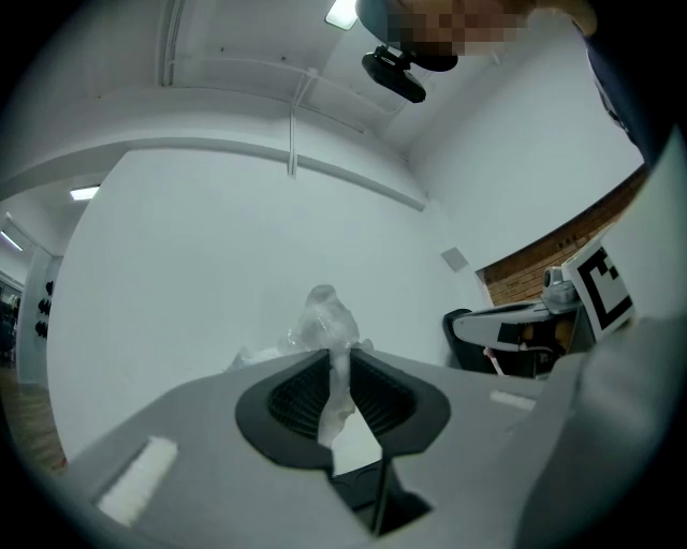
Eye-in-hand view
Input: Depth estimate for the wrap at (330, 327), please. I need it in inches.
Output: Approximately 4.6 in.
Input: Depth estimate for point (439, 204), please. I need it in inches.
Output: Approximately 56.6 in.
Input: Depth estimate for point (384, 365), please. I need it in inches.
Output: Approximately 3.0 in.
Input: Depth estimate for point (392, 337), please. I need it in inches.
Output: Approximately 26.8 in.
